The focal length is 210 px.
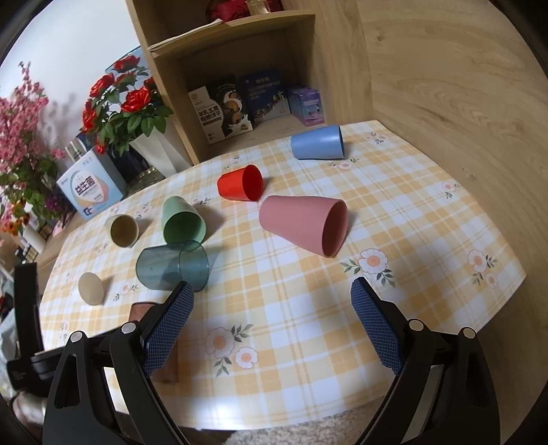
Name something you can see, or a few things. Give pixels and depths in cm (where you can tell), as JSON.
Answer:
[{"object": "blue-white box", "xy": [91, 187], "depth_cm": 58.2}, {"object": "pink cup", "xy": [305, 224], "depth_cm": 23.7}, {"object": "brown cup", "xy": [144, 312]}]

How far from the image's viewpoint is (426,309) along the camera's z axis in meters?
0.179

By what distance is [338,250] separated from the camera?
0.264 metres

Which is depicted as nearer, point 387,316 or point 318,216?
point 387,316

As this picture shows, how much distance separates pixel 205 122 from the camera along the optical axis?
65.5 cm

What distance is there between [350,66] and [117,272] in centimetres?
74.5

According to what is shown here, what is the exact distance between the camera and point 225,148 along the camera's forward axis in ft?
2.150

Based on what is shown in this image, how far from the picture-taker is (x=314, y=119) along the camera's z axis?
24.17 inches

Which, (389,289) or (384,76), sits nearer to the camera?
(389,289)

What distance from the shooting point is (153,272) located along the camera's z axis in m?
0.246

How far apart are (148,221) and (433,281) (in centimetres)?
54.5

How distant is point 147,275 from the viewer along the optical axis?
0.250 metres

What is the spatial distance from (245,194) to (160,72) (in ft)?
1.309

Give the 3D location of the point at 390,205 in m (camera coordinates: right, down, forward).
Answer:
(0.190, -0.036, 0.298)

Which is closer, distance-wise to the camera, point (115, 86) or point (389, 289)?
point (389, 289)

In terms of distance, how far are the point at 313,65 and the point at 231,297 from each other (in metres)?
0.644

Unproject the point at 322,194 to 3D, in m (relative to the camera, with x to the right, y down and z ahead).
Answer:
(0.088, -0.056, 0.350)

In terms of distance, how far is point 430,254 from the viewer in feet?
0.726
